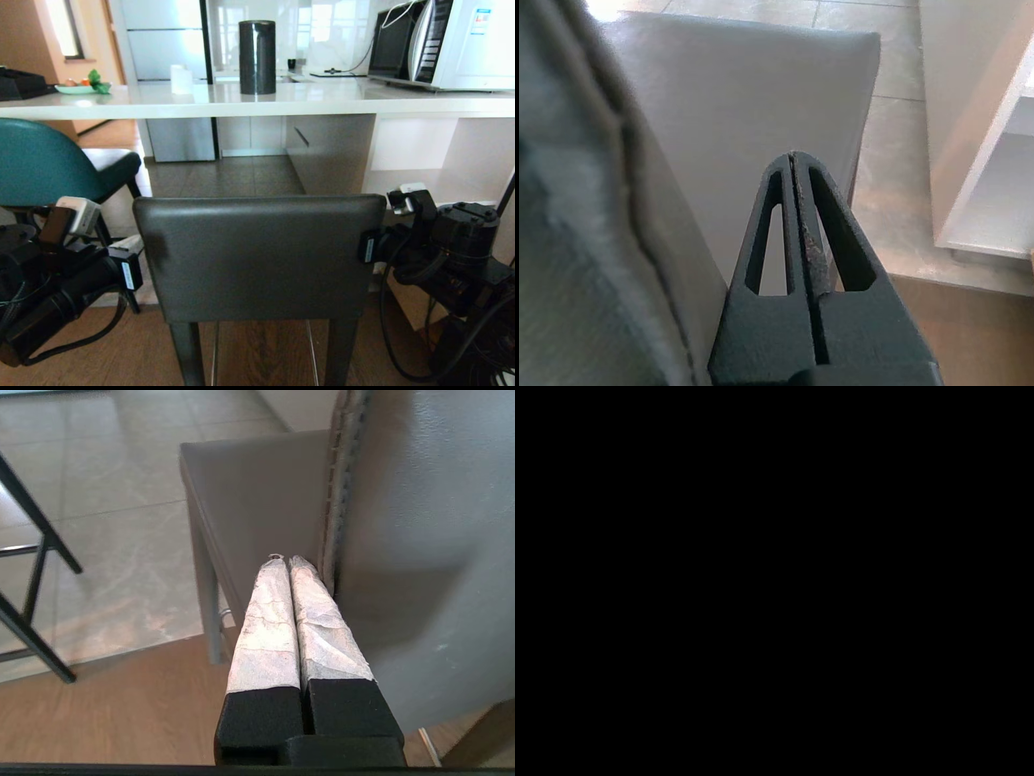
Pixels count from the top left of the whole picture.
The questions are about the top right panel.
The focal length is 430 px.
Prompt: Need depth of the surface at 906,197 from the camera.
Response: roughly 1034 mm

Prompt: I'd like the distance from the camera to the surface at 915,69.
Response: roughly 1387 mm

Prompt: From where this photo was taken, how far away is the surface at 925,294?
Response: roughly 868 mm

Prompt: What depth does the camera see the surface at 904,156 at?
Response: roughly 1126 mm

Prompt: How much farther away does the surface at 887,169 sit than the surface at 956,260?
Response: roughly 180 mm

